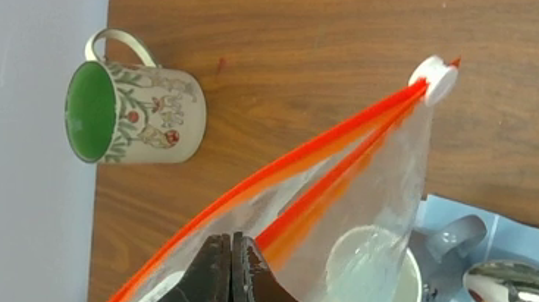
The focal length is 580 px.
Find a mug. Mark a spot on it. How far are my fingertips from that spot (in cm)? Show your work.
Where the fingertips would meet: pixel (232, 244), depth: about 14.9 cm
Mug: pixel (129, 113), depth: about 54.1 cm
Ahead = object depth - fingertip depth = 54.1 - 14.9 = 39.2 cm
Right of the fingertips: about -9.9 cm
Down from the fingertips: about -7.5 cm
Straight-line distance = sqrt(ahead^2 + right^2 + down^2) = sqrt(39.2^2 + (-9.9)^2 + (-7.5)^2) = 41.1 cm
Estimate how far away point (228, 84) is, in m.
0.582
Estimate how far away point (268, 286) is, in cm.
10.4
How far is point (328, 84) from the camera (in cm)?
49.1
